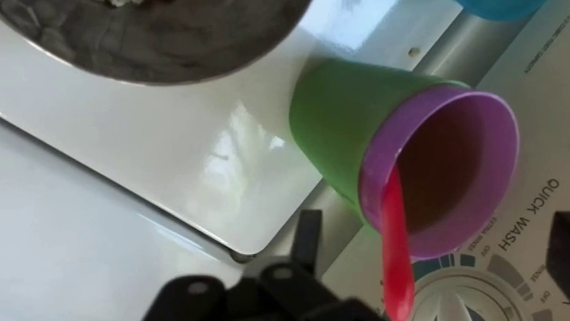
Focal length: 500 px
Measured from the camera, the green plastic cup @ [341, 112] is 22 centimetres away.
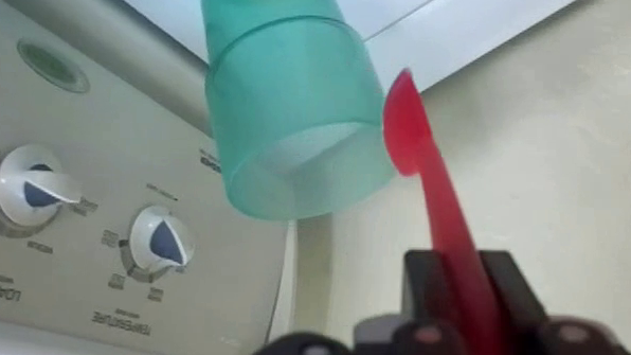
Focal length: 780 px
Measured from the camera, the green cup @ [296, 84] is 35 centimetres away.
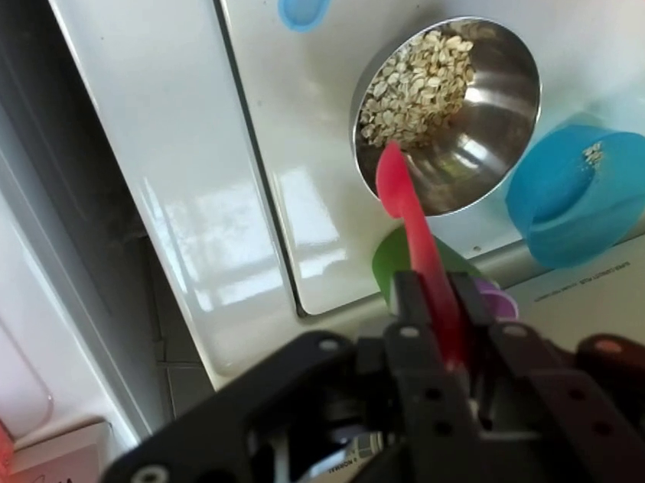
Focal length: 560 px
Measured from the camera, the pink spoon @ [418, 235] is 18 centimetres away.
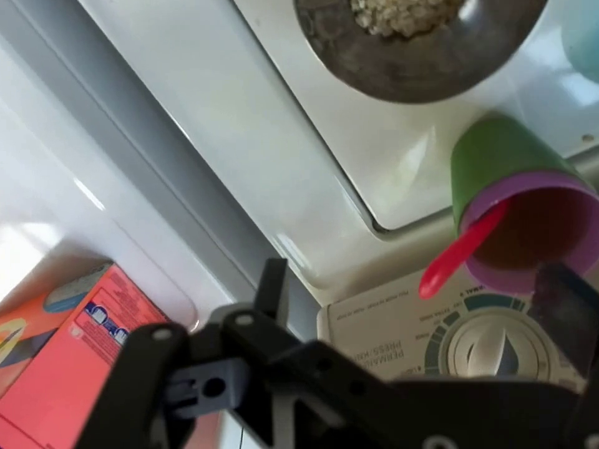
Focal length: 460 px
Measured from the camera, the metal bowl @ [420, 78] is 25 centimetres away.
